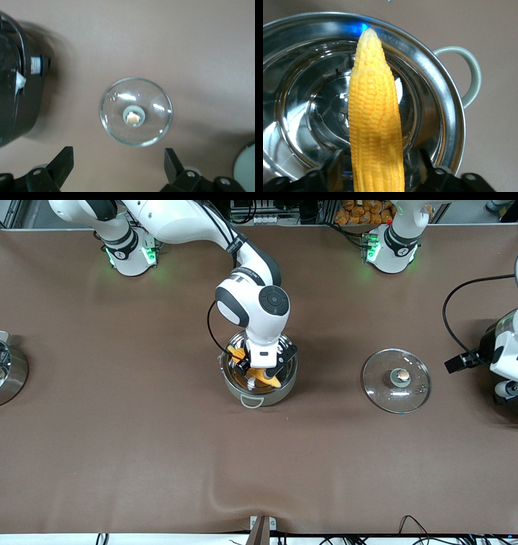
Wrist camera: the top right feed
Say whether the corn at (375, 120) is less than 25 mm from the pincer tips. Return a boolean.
false
